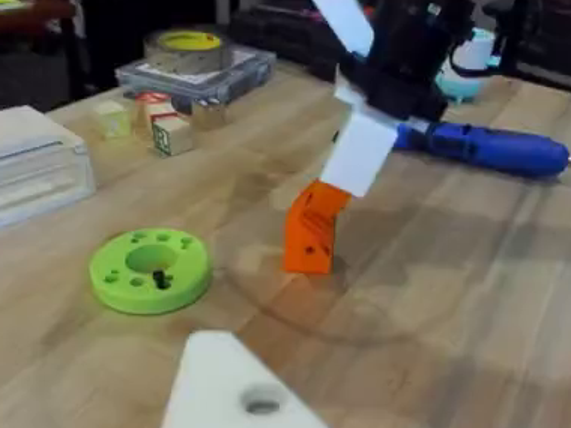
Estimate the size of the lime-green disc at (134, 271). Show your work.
Physical size ≈ 8.7 cm
Edges: (89, 271), (211, 271)
Size in pixels = 211 − 89 = 122 px
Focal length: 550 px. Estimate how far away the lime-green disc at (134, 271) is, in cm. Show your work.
Distance = focal length × physical size ÷ size in pixels = 550 × 8.7 ÷ 122 = 39.2 cm
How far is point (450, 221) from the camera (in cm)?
53.8
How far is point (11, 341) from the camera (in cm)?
36.6
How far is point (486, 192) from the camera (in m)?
0.590
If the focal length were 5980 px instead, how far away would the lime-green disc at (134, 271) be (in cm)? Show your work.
Distance = focal length × physical size ÷ size in pixels = 5980 × 8.7 ÷ 122 = 426.4 cm
